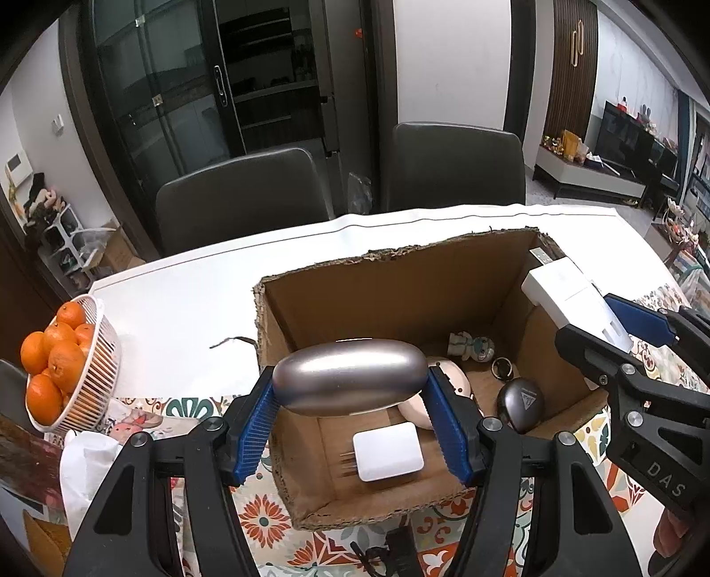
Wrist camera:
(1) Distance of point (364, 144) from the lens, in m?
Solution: Approximately 1.304 metres.
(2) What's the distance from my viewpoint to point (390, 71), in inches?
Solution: 32.6 inches or so.
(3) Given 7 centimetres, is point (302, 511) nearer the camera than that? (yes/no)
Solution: No.
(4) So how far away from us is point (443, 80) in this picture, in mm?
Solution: It's about 862 millimetres away.
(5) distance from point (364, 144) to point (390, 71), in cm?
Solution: Looks like 49.7 centimetres.
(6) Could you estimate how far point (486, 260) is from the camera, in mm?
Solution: The camera is 204 millimetres from point (486, 260).
